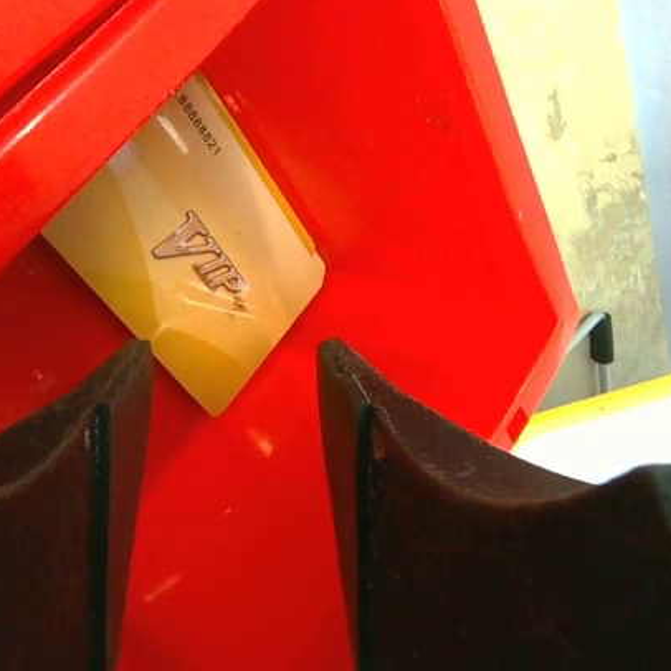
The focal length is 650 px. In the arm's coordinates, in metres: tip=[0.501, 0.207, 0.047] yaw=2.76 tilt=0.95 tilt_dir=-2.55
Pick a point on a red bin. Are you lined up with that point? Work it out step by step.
Red bin: pixel (412, 176)
Going straight down, the gripper lands at: (182, 334)
Offset right in the image ≈ 0.027 m
Offset up in the image ≈ 0.040 m
Image right, in the arm's axes = (cos(yaw), sin(yaw)) = (cos(2.76), sin(2.76)) = (-0.928, 0.372)
Image up, in the arm's axes = (-sin(yaw), cos(yaw)) = (-0.372, -0.928)
Move = offset right × image right + offset up × image up = 0.027 × (-0.928, 0.372) + 0.040 × (-0.372, -0.928) = (-0.040, -0.027) m
Goal = tip + move = (0.501, 0.207) + (-0.040, -0.027) = (0.461, 0.180) m
Distance to move = √((-0.040)² + (-0.027)²) = 0.048 m
Lined up (within 0.02 m)? 0.048 ≥ 0.02, so no
